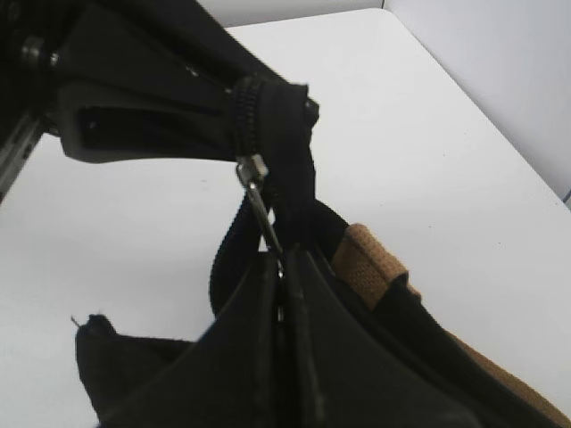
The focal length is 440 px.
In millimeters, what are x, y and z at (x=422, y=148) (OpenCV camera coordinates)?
(134, -49, 436)

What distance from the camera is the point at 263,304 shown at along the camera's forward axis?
3.52 inches

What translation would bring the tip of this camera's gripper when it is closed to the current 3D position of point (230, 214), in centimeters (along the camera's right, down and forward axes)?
(-4.9, -1.1, 26.3)

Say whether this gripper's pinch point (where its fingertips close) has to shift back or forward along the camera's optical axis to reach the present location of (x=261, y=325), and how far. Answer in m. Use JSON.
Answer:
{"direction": "back", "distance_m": 0.039}

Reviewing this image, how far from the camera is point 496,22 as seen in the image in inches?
17.81

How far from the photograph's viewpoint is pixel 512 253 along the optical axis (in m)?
0.361

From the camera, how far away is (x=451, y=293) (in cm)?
33.8

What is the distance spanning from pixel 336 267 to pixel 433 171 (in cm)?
28.0

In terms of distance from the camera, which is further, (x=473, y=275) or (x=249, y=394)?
(x=473, y=275)

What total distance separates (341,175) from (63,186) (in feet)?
0.845

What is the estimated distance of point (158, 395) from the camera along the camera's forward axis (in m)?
0.060

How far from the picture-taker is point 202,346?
7.6 centimetres

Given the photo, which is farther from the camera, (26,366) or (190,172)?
(190,172)

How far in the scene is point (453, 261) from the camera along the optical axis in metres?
0.356

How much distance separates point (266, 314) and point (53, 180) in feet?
1.285

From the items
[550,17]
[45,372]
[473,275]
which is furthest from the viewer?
[550,17]

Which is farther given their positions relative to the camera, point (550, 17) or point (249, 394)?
point (550, 17)

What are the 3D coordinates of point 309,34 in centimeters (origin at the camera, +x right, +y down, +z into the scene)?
(2.8, -21.1, 56.8)

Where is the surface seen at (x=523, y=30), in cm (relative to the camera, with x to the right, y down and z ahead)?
(22.7, -16.1, 42.4)

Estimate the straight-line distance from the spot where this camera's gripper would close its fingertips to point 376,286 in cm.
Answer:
4.7

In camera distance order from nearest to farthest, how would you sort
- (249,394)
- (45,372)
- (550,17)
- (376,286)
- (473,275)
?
(249,394)
(376,286)
(45,372)
(473,275)
(550,17)

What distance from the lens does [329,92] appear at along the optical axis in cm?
49.2

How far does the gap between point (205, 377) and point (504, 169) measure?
41.8 cm

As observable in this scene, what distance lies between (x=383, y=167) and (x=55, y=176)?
1.019ft

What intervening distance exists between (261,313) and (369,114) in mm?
408

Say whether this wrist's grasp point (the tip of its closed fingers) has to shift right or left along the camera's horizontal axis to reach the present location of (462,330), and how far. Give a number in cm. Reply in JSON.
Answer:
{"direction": "right", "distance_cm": 12.8}

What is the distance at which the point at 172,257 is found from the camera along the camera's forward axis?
0.358 m
